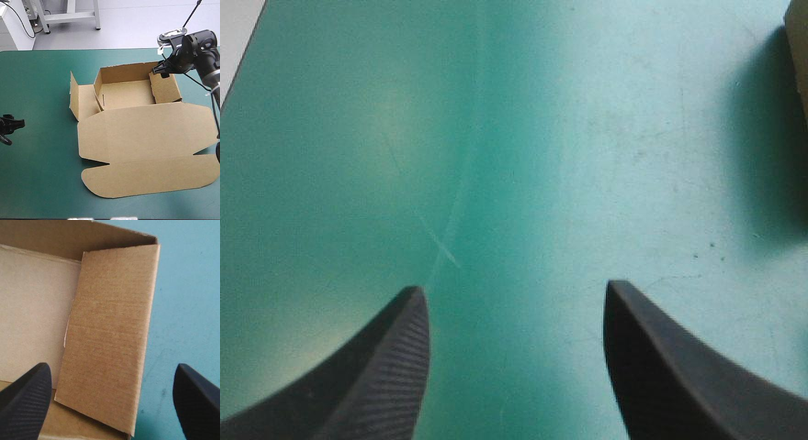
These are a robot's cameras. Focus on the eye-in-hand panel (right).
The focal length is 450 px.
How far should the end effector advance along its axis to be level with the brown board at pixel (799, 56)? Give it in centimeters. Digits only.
24.5
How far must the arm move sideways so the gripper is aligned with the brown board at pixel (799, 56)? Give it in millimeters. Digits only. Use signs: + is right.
210
